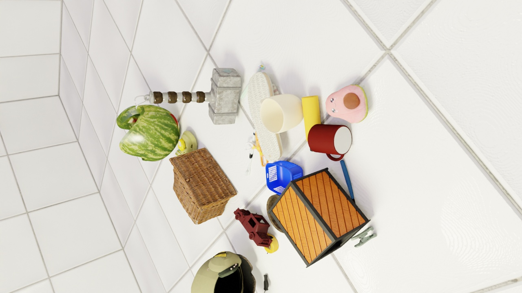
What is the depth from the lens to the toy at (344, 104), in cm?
87.9
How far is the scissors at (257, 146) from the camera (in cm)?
120.2
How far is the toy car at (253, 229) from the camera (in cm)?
126.8
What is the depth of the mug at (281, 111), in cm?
101.6
